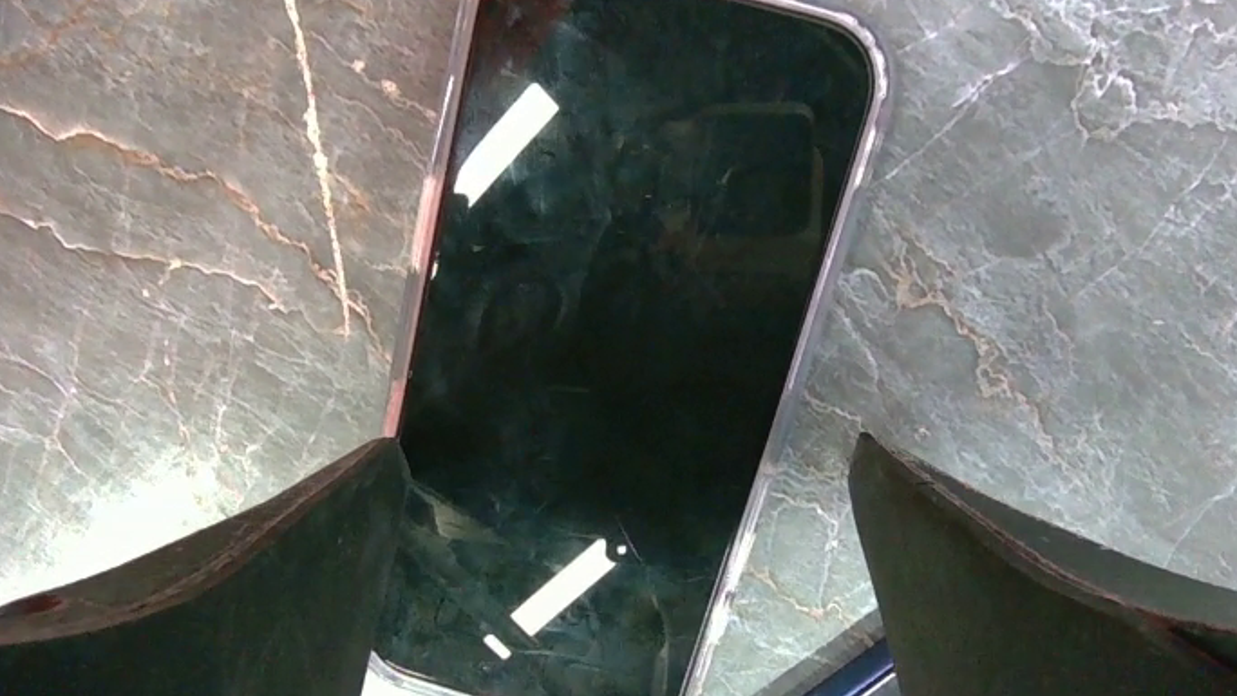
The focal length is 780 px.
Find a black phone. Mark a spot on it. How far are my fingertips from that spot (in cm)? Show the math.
Where the fingertips would meet: pixel (626, 457), depth ≈ 14.9 cm
Black phone: pixel (664, 105), depth ≈ 14.0 cm
Forward = object depth − fingertip depth = 14.0 − 14.9 = -0.9 cm
Right of the fingertips ≈ 0.7 cm
Down from the fingertips ≈ -6.4 cm
Total distance = √(forward² + right² + down²) = √((-0.9)² + 0.7² + (-6.4)²) = 6.5 cm
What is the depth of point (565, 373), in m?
0.153
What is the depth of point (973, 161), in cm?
13.9
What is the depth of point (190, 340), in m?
0.165
